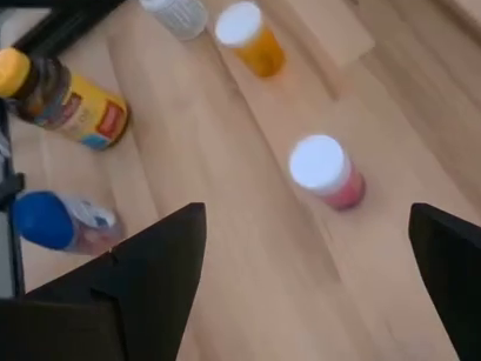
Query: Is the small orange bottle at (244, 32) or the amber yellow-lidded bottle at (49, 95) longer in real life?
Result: the amber yellow-lidded bottle
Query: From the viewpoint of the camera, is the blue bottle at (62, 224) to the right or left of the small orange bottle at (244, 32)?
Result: left
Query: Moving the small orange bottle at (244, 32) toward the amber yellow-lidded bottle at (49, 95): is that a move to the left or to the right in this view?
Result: left
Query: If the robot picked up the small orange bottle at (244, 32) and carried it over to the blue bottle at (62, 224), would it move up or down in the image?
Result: down
